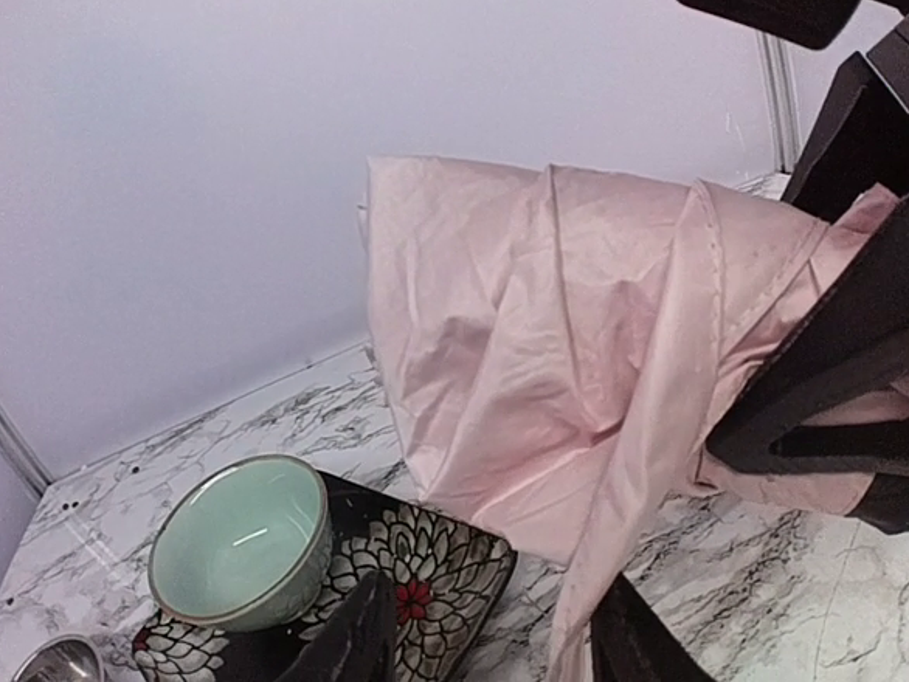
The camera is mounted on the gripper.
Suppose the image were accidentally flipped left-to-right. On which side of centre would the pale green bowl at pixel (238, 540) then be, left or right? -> right
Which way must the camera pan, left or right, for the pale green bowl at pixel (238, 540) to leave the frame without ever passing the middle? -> right
